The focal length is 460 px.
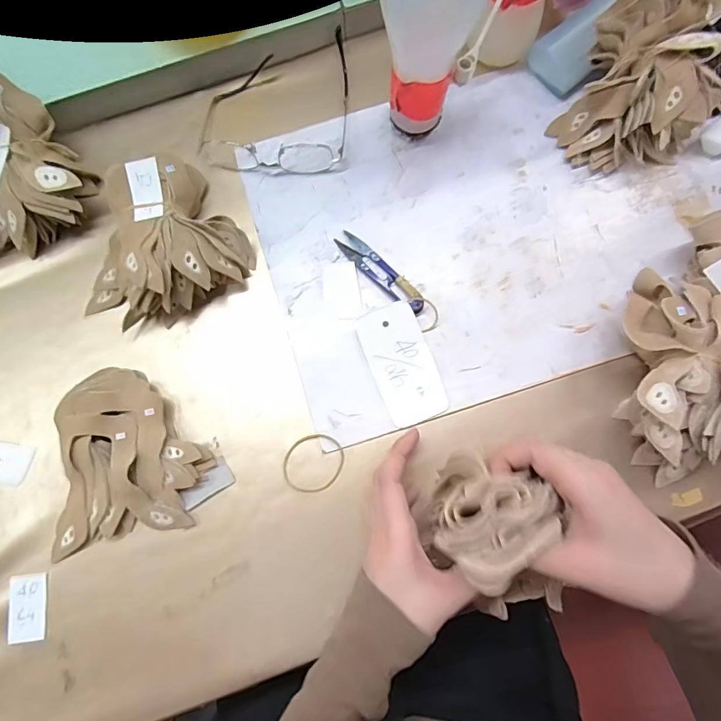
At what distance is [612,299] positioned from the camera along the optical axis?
40.6 cm

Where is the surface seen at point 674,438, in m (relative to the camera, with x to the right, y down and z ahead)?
(0.221, 0.055, 0.324)

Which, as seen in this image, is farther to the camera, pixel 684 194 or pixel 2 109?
pixel 684 194

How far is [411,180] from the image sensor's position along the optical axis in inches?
17.07

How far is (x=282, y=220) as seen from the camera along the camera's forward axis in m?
0.43

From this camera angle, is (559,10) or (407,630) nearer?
(407,630)

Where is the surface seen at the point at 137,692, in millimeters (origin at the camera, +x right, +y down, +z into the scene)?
(-170, 253, 350)

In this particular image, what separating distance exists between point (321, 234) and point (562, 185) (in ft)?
0.74

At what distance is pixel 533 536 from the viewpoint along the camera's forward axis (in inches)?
10.86

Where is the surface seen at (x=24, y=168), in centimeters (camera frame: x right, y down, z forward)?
(-28.9, -16.5, 39.6)

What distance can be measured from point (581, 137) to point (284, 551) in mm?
447

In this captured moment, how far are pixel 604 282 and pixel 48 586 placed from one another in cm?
53.6

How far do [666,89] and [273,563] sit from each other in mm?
506

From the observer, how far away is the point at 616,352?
398 millimetres

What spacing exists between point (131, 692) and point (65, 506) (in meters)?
0.15

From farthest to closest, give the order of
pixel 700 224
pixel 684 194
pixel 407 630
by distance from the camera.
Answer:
1. pixel 684 194
2. pixel 700 224
3. pixel 407 630

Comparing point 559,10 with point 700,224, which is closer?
point 700,224

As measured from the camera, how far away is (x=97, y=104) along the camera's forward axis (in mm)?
440

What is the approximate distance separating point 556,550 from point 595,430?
15.0cm

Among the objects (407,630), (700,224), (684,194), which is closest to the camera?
(407,630)

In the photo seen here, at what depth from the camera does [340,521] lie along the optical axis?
37.7 cm

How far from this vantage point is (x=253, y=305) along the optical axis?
1.370 ft

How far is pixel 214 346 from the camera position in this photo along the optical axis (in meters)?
0.41
